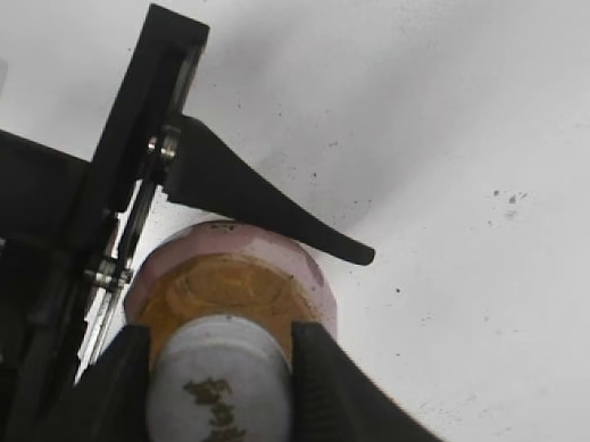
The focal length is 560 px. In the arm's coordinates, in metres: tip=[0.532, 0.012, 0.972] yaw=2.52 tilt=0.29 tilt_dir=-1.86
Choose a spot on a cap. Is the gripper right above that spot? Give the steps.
Cap: pixel (218, 410)
Spot straight below the gripper: (223, 368)
Offset right in the image ≈ 0.000 m
Offset up in the image ≈ -0.003 m
Image right, in the arm's axes = (cos(yaw), sin(yaw)) = (cos(2.52), sin(2.52)) = (-0.813, 0.582)
Image up, in the arm's axes = (-sin(yaw), cos(yaw)) = (-0.582, -0.813)
Move = offset right × image right + offset up × image up = 0.000 × (-0.813, 0.582) + (-0.003) × (-0.582, -0.813) = (0.002, 0.002) m
New position = tip + move = (0.532, 0.012) + (0.002, 0.002) = (0.534, 0.014) m
Length of the move = √(0.002² + 0.002²) = 0.003 m
Lined up (within 0.02 m)? 0.003 < 0.02, so yes
